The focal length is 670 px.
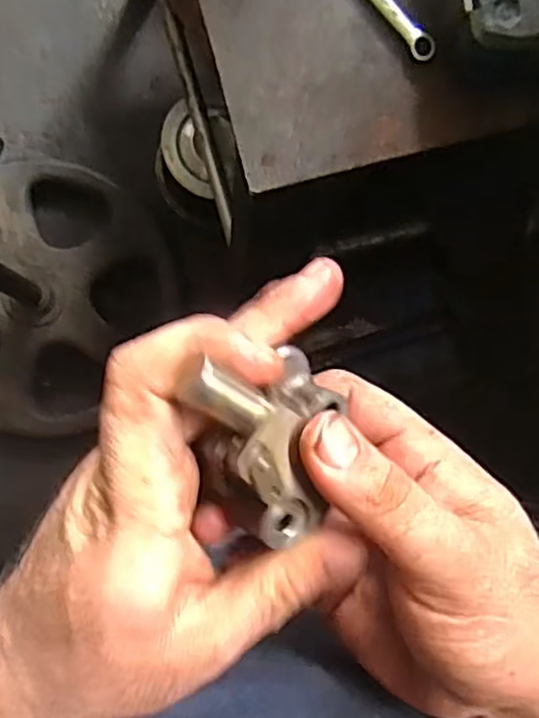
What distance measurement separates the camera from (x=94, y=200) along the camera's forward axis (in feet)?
4.261

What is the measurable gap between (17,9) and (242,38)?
0.961 meters

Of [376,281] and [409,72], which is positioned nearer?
[409,72]

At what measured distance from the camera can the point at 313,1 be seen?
1.741 ft

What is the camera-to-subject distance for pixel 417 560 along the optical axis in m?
0.182

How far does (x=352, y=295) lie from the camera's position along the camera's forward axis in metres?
1.062

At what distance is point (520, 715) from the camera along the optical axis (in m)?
0.204

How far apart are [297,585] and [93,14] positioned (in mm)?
1350

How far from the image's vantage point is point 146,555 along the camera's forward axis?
180mm

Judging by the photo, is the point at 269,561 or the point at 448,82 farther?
the point at 448,82

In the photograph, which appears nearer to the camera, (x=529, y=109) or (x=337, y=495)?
(x=337, y=495)

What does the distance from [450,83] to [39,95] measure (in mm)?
964

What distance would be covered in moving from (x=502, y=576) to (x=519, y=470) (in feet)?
3.890

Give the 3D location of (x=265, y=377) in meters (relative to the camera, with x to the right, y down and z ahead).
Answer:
(-0.001, 0.006, 0.192)

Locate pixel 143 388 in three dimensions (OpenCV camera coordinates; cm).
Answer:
(-3.4, 0.8, 18.3)

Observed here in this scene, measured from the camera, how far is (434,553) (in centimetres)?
18.2

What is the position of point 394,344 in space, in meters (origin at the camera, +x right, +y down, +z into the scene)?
(0.203, -0.021, 1.088)

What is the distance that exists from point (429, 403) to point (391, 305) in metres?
0.193

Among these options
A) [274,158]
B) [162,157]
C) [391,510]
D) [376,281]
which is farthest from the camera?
[162,157]

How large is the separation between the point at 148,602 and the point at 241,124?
1.365 feet

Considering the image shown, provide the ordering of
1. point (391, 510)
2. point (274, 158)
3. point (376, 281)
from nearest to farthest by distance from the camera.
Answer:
1. point (391, 510)
2. point (274, 158)
3. point (376, 281)

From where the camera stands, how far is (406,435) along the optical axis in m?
0.219

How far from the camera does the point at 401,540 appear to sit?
0.183 m
